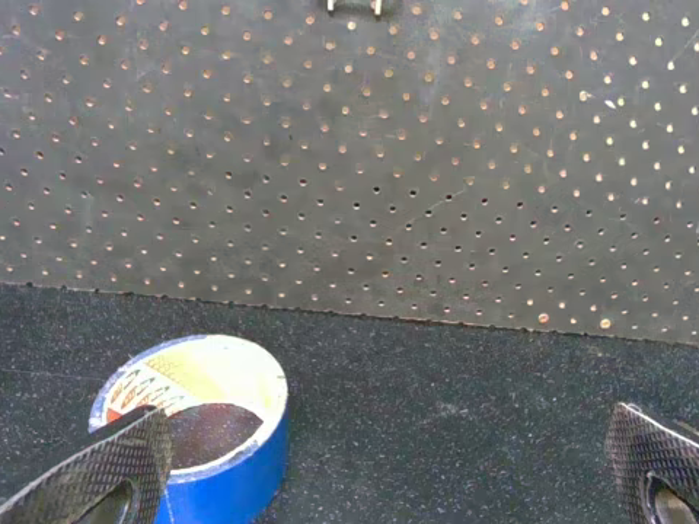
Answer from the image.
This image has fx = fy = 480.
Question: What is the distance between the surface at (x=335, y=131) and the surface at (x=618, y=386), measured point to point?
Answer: 26.9 cm.

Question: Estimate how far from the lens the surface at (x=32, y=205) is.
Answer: 36.7 cm.

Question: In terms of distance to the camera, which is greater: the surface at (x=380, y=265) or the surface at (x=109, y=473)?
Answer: The surface at (x=380, y=265).

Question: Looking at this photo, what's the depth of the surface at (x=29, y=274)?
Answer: 39.2 cm.

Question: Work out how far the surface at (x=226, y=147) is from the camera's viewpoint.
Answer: 33.4 cm.

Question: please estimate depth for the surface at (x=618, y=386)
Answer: 32.6 cm.

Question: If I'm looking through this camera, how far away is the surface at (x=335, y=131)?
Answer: 32.2 cm.

